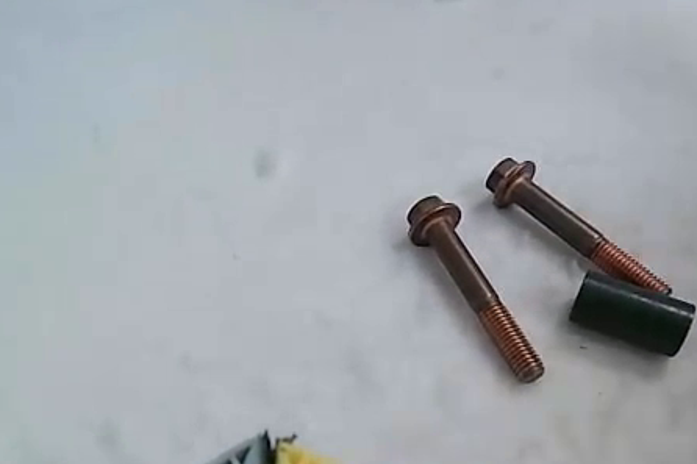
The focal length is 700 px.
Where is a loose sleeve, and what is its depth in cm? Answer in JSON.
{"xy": [630, 316], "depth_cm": 21.8}
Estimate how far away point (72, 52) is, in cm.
34.8
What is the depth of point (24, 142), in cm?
31.3
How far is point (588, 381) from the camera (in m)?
0.219
